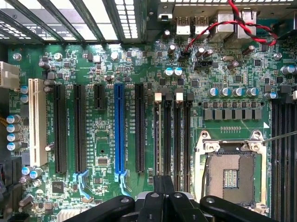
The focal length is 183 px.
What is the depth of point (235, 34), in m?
0.165
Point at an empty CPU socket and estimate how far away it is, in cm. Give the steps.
Position in the image: (230, 177)
Edge pixels: (207, 177), (253, 178)
Apparent span = sqrt((253 - 207)**2 + (178 - 177)**2) = 46 px
Physical span ~ 4.9 cm
Depth = focal length * physical span / apparent span = 183 * 4.9 / 46 = 19.5 cm
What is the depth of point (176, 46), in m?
0.189
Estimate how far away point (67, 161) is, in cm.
19.0
